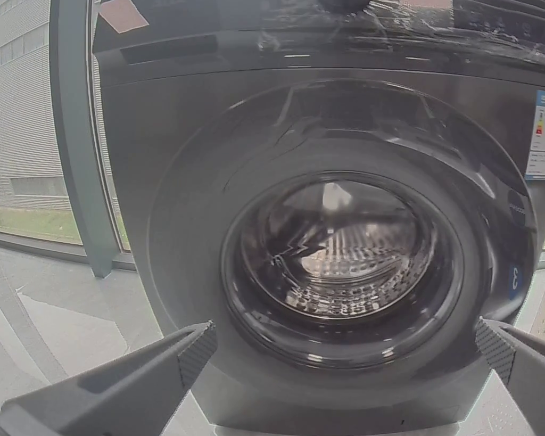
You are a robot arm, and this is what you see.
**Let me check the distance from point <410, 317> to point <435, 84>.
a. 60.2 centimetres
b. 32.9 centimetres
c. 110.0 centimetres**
b

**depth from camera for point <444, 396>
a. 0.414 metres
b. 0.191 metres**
a

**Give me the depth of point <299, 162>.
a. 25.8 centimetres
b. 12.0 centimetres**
a

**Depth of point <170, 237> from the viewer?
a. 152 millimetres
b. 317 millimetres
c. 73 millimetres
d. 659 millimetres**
b

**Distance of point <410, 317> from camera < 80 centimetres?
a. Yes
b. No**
a

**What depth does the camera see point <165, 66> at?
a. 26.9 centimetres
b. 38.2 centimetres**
a

